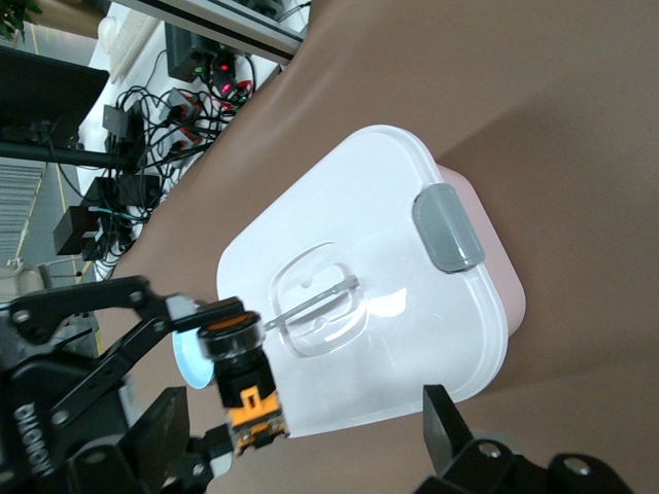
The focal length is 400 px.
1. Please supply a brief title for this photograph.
Robotic Arm Beside a Lidded Container
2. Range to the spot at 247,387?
Approximately 8.7 inches
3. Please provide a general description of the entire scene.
A lidded plastic container with a white top and a pale pink body rests on a brown surface, with a light blue rounded object partly hidden beside it. Black robotic arm parts, one bearing an orange component, extend into the lower portion of the view. A dark screen and a tangle of black cables and boxes are visible in the upper left.
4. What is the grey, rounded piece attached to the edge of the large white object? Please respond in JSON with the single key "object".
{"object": "latch"}
